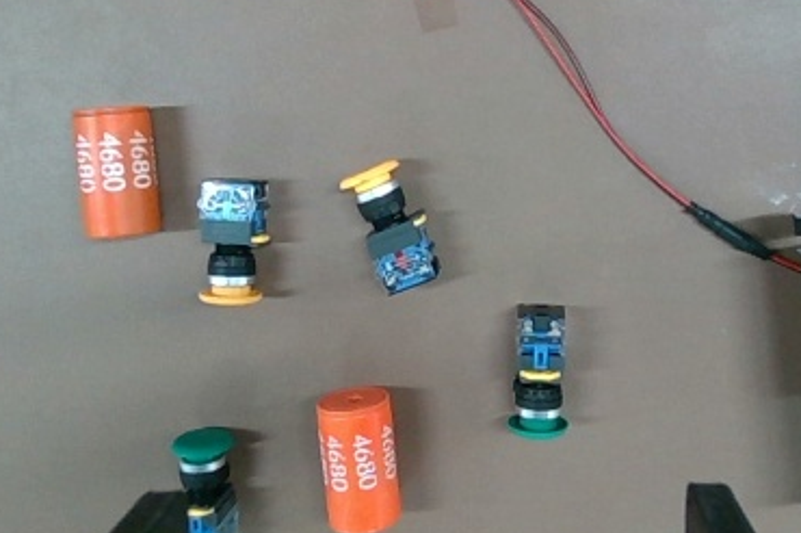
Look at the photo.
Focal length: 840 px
the buttons at (540, 362) forward distance from tips along the gripper's pointing direction: 33.6 cm
left or right from the gripper to the buttons at (540, 362): right
